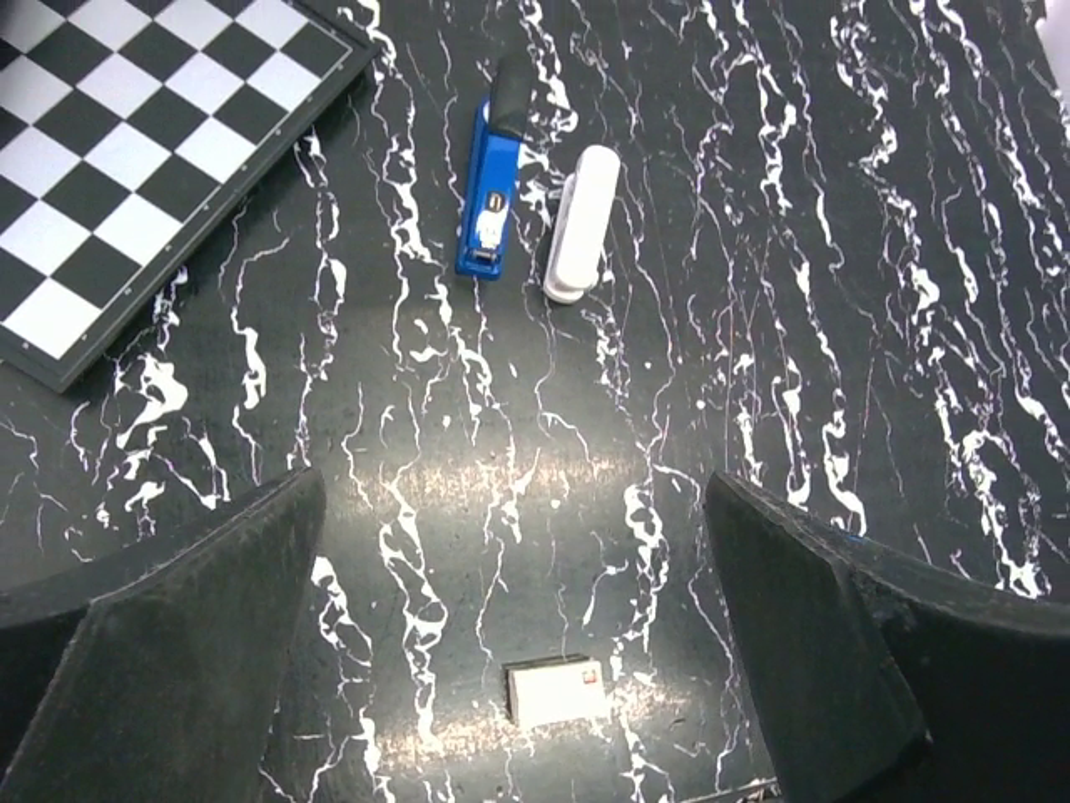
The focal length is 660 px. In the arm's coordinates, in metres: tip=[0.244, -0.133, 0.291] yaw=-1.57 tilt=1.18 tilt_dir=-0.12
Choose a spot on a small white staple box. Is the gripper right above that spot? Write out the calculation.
Small white staple box: at (559, 690)
Where the gripper would land: (396, 560)
Offset right in the picture ≈ 0.099 m
Offset up in the picture ≈ -0.075 m
Picture right, in the arm's axes = (cos(yaw), sin(yaw)) = (cos(-1.57), sin(-1.57)) = (0.001, -1.000)
Picture up, in the arm's axes = (-sin(yaw), cos(yaw)) = (1.000, 0.001)
Move = offset right × picture right + offset up × picture up = 0.099 × (0.001, -1.000) + (-0.075) × (1.000, 0.001) = (-0.075, -0.099) m
Target = tip + move = (0.244, -0.133) + (-0.075, -0.099) = (0.169, -0.232) m
Distance to move = √((-0.075)² + (-0.099)²) = 0.124 m
Lined up (within 0.02 m)? 0.124 ≥ 0.02, so no
